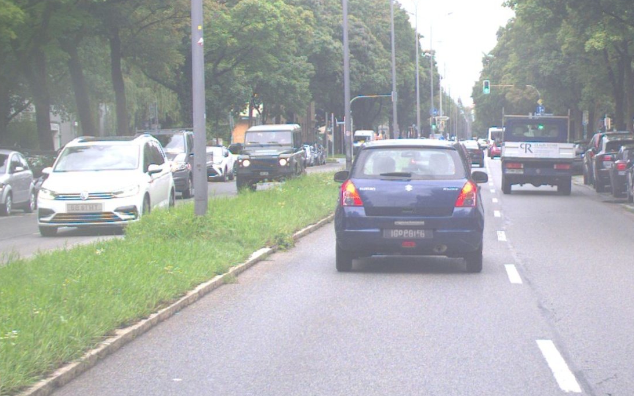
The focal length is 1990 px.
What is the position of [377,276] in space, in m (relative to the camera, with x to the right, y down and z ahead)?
(0.67, 0.85, 21.65)

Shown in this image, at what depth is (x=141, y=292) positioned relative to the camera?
15726mm

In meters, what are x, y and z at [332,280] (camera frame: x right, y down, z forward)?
(0.17, 0.87, 21.23)

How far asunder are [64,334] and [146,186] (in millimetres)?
21217

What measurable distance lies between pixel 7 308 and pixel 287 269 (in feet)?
29.2

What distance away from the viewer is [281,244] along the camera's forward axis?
84.7 feet

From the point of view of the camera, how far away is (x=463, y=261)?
2192cm

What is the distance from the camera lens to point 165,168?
34.4 m

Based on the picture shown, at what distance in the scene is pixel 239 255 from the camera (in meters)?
22.2

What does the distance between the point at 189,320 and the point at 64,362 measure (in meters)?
4.47

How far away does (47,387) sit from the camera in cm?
1128

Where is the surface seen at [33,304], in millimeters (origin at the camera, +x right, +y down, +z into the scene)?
(-2009, 753, 14223)

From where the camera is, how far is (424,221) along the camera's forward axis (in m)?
21.3

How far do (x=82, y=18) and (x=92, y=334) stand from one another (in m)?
47.1

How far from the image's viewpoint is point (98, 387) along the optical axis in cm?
1206

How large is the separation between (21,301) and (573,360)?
4.02 metres

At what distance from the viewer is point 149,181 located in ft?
111
